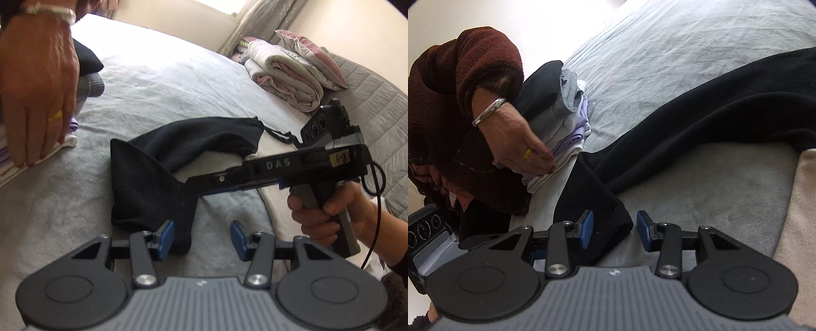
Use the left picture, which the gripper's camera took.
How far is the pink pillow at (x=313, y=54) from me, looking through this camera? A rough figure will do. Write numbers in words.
Eighty-two centimetres.
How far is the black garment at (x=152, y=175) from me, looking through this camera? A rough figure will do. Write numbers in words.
Twenty centimetres.
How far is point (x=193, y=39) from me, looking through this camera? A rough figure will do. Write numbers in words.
One hundred ninety-six centimetres.
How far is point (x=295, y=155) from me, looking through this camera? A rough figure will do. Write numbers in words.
Fifteen centimetres.
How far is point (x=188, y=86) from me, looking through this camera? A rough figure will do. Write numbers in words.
Forty-nine centimetres.
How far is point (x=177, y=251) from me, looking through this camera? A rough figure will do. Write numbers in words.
Seventeen centimetres.
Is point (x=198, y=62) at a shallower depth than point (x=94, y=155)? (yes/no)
No.
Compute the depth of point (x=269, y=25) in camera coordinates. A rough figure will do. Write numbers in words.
One hundred seventy-six centimetres.
